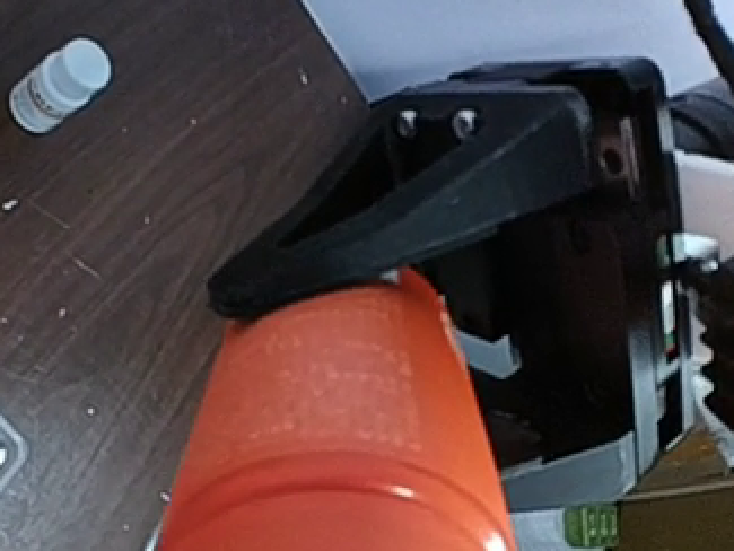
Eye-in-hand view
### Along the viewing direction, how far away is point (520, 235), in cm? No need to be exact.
Somewhere near 19 centimeters.

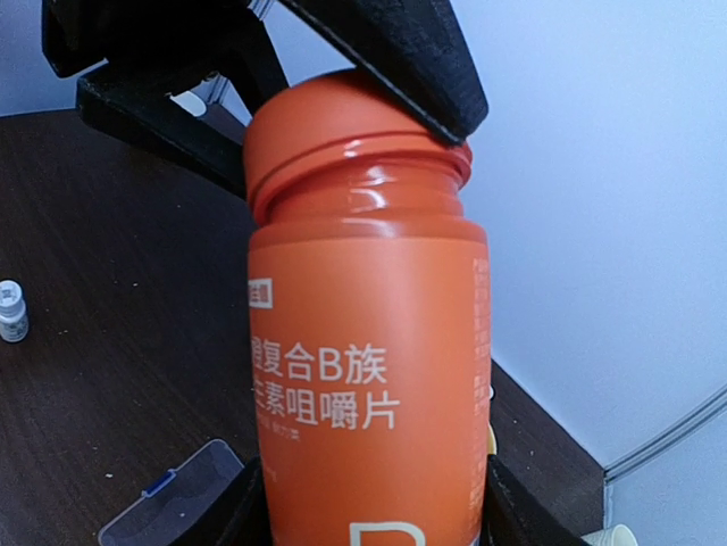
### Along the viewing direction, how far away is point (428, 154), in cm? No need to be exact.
Somewhere near 7 centimeters.

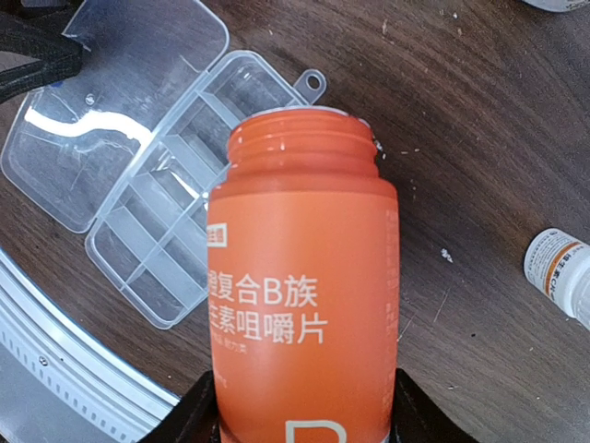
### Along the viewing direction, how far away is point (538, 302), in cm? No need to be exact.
Somewhere near 14 centimeters.

